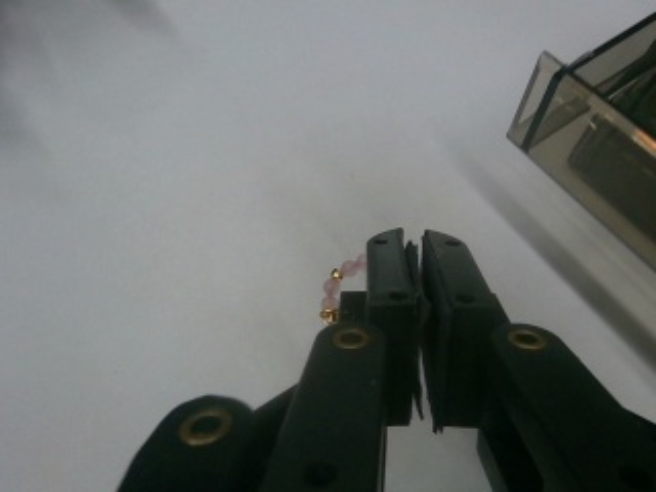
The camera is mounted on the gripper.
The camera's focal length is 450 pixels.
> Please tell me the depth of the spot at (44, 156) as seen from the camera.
216 millimetres
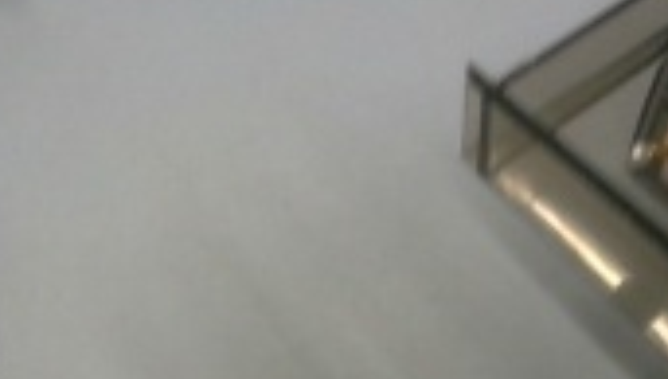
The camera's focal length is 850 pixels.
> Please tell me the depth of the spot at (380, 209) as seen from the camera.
255 millimetres
